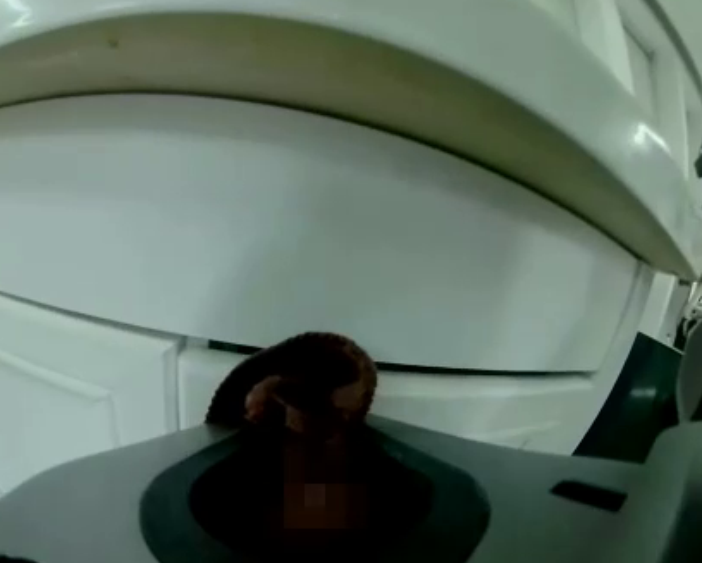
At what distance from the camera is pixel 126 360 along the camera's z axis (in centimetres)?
7.3

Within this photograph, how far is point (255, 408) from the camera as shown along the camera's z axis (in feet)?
0.289

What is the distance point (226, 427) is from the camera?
0.269 feet

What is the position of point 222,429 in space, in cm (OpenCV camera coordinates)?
(-4.5, 5.5, 8.0)

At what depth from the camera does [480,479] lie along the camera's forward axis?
2.25 inches

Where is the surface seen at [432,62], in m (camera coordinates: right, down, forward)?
(0.022, -0.053, 0.053)

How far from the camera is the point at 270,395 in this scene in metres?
0.090

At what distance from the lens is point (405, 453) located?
7.4 centimetres

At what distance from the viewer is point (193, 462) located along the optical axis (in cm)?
5.6

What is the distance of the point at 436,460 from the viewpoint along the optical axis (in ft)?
0.226

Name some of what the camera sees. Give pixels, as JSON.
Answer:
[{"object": "cabinet", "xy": [93, 384]}, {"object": "cloth", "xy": [301, 381]}]
